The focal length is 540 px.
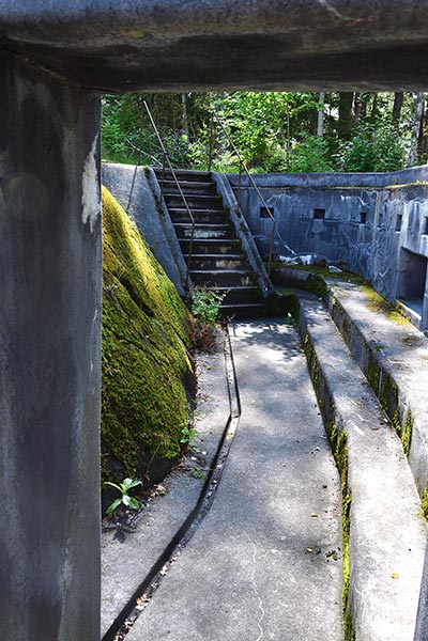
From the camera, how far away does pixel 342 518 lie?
3.42m

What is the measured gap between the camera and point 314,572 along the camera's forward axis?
2986mm

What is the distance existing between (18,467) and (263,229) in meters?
8.65

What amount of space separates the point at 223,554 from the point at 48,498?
1759 millimetres

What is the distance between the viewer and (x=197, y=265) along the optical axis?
8148 millimetres

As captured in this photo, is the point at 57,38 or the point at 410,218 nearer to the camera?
the point at 57,38

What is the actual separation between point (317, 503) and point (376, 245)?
4.86 m

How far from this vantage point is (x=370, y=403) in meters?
4.37

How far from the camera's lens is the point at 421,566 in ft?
8.45

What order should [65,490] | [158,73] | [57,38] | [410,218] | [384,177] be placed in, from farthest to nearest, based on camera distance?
[384,177] → [410,218] → [65,490] → [158,73] → [57,38]

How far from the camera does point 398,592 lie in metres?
2.38

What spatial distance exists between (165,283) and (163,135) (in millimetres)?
9591

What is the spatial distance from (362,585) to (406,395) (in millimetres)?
1595

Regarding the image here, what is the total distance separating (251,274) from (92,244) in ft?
21.5

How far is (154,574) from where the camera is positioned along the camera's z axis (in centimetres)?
290

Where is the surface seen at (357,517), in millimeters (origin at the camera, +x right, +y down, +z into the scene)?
(789, 1082, 2939)

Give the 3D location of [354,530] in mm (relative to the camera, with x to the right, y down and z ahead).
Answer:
(753, 1125, 2869)

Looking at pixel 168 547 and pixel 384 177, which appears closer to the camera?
pixel 168 547

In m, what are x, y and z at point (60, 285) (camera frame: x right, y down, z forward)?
(-0.46, -0.10, 1.61)

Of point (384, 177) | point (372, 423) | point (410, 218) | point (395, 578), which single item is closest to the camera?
point (395, 578)

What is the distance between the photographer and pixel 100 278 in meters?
1.96

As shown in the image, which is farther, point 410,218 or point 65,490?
point 410,218

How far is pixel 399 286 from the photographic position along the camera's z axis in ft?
20.6
